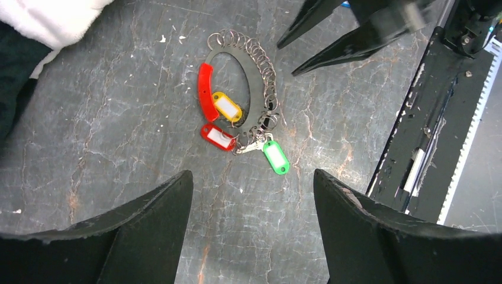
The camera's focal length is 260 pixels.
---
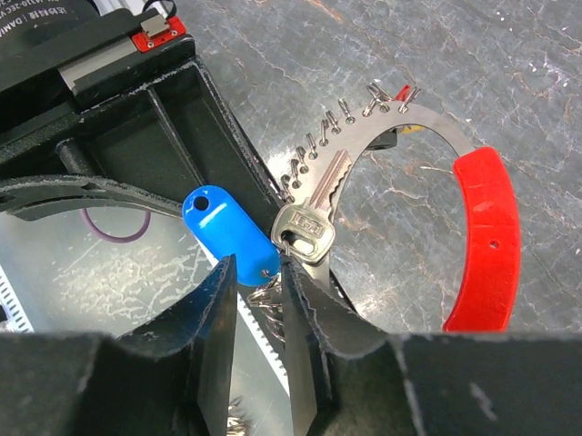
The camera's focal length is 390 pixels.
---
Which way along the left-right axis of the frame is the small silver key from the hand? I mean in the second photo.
right
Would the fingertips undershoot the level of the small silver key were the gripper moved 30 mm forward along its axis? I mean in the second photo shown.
no
